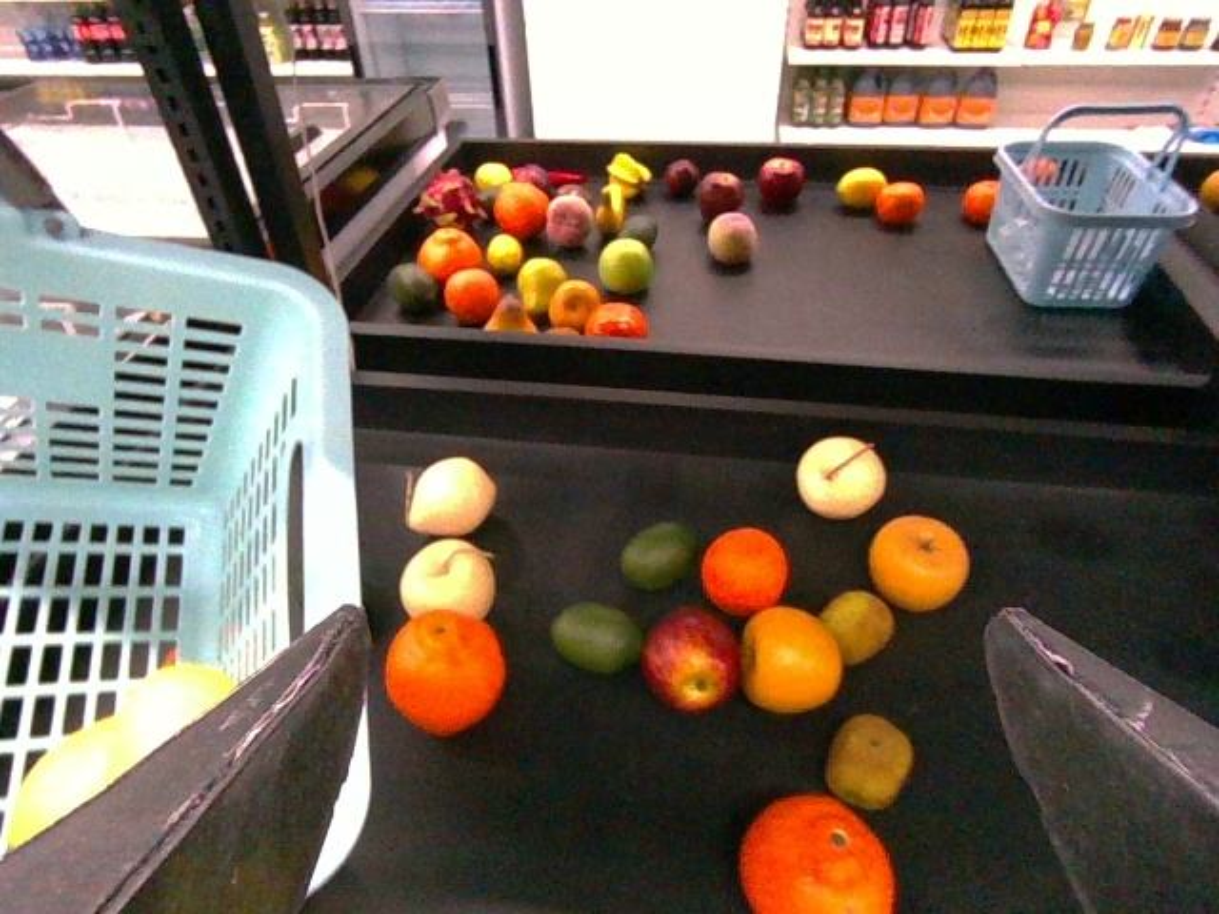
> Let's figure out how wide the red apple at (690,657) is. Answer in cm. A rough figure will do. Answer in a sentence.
A gripper closing on the red apple at (690,657) needs an opening of about 8 cm.
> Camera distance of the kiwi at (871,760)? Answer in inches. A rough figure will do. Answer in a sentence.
From where the picture was taken, the kiwi at (871,760) is about 22 in away.
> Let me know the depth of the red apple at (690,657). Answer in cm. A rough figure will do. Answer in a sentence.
In this image, the depth of the red apple at (690,657) is roughly 61 cm.
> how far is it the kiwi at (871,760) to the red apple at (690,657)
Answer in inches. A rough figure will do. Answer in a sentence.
The real-world distance between the kiwi at (871,760) and the red apple at (690,657) is approximately 6 in.
